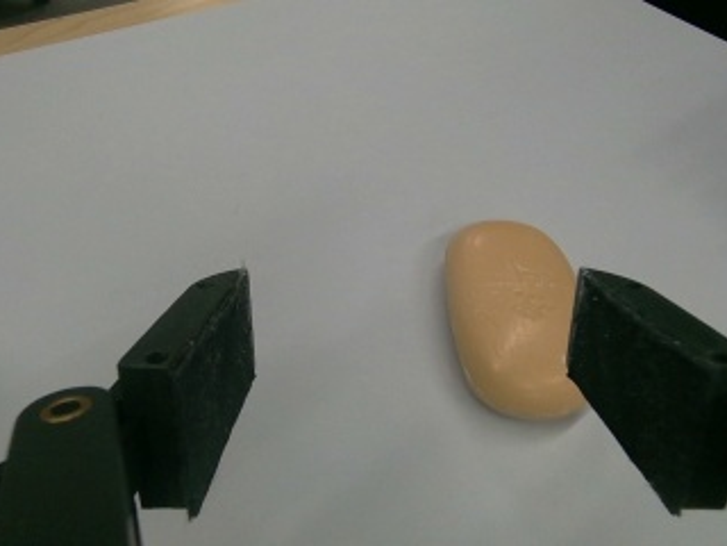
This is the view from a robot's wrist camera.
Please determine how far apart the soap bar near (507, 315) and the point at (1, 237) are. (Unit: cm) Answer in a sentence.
A string stretched from the soap bar near (507, 315) to the point at (1, 237) would measure 23 cm.
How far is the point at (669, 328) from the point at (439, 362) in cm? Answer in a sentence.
Measured point to point, the point at (669, 328) and the point at (439, 362) are 13 cm apart.
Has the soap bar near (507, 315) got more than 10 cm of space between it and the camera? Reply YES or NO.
YES
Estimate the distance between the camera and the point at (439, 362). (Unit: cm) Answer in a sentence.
The camera's distance to the point at (439, 362) comes out to 20 cm.
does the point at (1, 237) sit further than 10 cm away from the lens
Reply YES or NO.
YES
